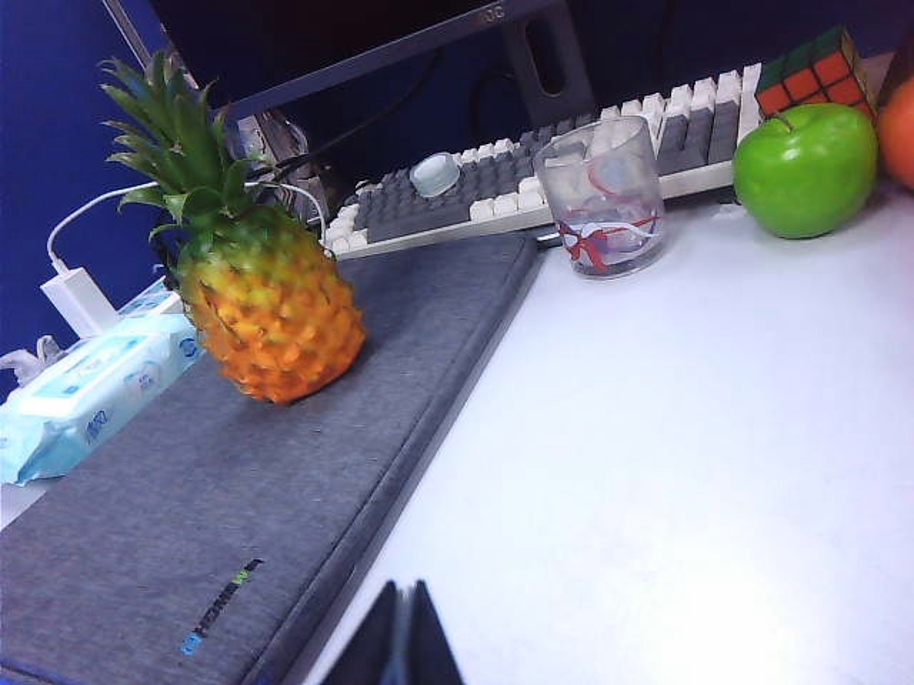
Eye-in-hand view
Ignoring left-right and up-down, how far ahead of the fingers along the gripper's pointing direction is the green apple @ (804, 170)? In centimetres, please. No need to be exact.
roughly 32 cm

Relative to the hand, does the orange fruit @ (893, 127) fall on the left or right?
right

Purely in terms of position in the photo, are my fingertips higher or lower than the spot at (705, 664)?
higher

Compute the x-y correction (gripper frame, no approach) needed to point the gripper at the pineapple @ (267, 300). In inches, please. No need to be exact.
5 in to the left; 4 in down

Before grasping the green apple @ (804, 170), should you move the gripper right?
yes

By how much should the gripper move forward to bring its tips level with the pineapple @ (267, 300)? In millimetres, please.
roughly 292 mm

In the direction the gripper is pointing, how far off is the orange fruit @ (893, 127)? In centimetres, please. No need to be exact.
roughly 33 cm

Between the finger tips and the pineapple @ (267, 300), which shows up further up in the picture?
the pineapple @ (267, 300)

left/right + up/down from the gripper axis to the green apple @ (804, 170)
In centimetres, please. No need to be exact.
20 cm to the right; 3 cm down

